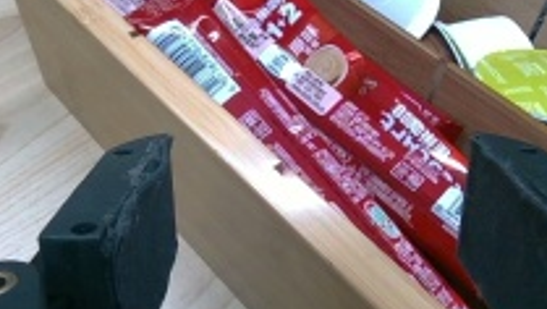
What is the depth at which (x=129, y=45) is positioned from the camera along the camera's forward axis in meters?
0.178

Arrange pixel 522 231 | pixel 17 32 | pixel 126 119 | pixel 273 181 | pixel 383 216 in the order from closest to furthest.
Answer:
pixel 522 231 → pixel 273 181 → pixel 383 216 → pixel 126 119 → pixel 17 32

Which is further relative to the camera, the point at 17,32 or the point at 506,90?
the point at 17,32

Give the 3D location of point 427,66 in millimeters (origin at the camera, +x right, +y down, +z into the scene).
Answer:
(50, -28, 185)

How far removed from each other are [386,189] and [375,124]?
2.1 cm

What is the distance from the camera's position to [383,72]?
190 millimetres

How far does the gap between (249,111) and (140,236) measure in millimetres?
92

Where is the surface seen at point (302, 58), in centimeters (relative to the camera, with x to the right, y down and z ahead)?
(1.0, -3.2, 19.3)

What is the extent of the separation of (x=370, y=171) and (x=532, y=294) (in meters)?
0.093

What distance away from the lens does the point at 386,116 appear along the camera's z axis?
18.4cm

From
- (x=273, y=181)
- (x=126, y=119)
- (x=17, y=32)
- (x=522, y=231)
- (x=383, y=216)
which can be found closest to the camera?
(x=522, y=231)

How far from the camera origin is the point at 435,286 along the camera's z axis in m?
0.160

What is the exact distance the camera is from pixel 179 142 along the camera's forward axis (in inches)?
6.74

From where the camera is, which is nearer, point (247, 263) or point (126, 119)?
point (247, 263)

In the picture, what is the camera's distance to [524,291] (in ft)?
0.285

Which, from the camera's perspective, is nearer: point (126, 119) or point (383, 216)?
point (383, 216)

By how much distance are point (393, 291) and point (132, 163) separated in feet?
0.218

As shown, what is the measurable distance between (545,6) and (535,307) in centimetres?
17.1

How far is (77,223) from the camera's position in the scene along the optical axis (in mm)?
78

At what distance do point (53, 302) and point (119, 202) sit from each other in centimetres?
1.7

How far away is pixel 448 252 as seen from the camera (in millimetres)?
166

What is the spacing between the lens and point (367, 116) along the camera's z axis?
0.181 metres

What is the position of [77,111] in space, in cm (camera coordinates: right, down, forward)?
(-8.4, -1.8, 24.7)
